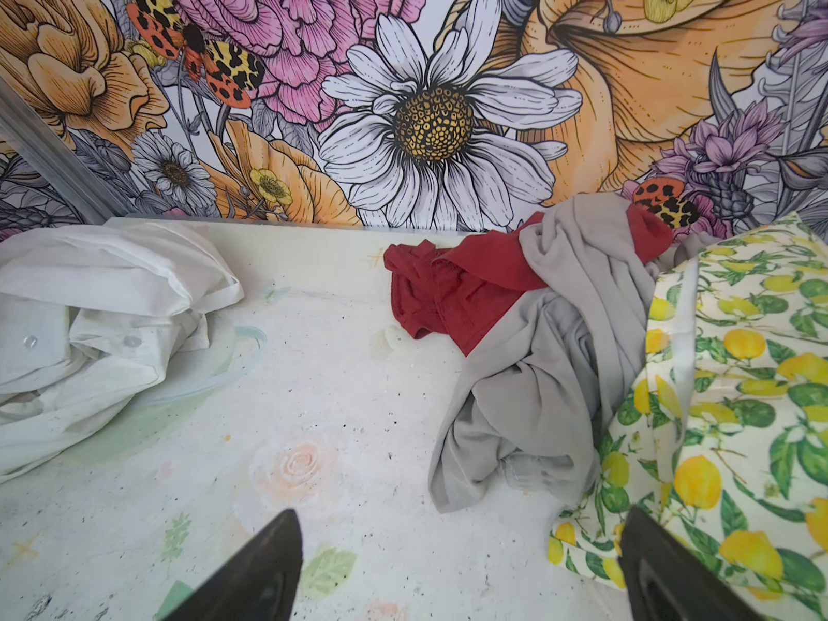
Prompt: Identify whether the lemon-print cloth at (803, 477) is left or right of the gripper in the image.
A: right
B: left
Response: A

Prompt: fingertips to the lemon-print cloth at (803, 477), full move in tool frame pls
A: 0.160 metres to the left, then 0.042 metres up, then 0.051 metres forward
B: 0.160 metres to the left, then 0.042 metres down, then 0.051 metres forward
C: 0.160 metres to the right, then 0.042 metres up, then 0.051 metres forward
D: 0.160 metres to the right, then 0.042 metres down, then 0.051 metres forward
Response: D

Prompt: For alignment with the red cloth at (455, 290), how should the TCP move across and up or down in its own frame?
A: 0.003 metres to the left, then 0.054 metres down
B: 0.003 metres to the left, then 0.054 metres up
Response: A

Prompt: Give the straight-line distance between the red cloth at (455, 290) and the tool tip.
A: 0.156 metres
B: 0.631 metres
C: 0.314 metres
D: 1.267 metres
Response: C

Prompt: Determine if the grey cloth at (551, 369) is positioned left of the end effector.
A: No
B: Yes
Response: A

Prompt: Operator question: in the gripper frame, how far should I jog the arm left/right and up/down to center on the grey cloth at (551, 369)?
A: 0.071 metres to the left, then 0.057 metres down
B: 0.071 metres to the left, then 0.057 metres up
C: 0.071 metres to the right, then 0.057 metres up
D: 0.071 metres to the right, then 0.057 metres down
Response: D

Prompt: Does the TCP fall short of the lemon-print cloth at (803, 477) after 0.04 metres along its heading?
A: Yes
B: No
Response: A

